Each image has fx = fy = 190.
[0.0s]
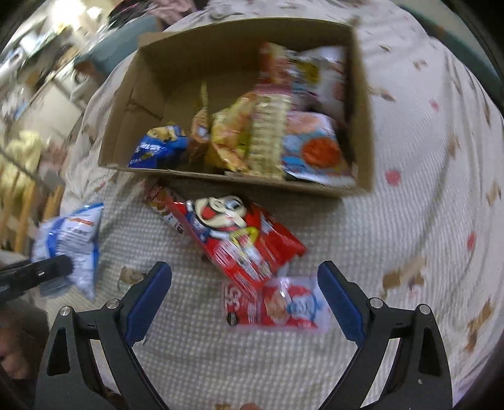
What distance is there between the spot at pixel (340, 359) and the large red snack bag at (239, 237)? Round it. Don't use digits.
sixteen centimetres

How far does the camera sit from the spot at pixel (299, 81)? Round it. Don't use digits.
seventeen centimetres

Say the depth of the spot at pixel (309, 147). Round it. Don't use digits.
sixteen centimetres

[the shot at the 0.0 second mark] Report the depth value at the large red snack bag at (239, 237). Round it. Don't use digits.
thirteen centimetres

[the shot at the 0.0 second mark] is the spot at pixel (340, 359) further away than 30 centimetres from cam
no

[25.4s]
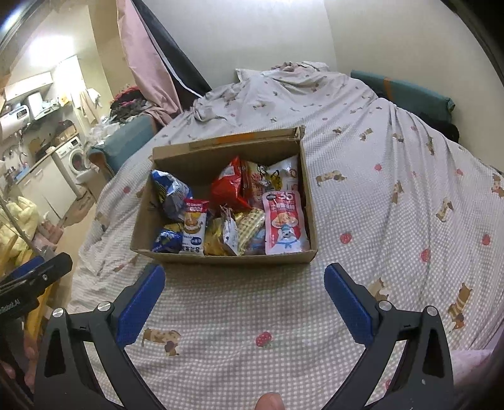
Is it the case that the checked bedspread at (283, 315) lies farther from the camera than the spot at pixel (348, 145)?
no

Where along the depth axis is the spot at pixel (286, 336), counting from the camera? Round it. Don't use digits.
twenty-one centimetres

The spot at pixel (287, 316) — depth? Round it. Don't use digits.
twenty-three centimetres

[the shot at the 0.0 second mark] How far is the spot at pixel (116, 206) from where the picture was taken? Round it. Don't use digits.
twenty-five centimetres

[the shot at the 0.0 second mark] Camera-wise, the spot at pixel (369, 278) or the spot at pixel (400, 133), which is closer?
the spot at pixel (369, 278)

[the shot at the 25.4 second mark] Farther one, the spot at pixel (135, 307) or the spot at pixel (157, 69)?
the spot at pixel (157, 69)

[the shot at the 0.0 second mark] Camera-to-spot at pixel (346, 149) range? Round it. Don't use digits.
eighteen centimetres

